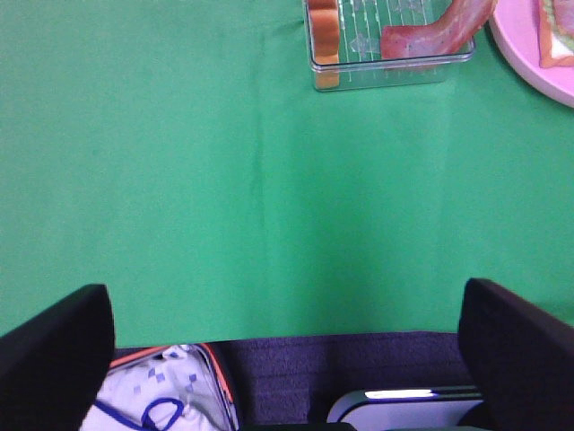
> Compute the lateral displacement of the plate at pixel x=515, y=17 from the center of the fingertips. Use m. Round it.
0.21m to the right
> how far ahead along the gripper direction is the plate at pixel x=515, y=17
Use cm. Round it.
roughly 33cm
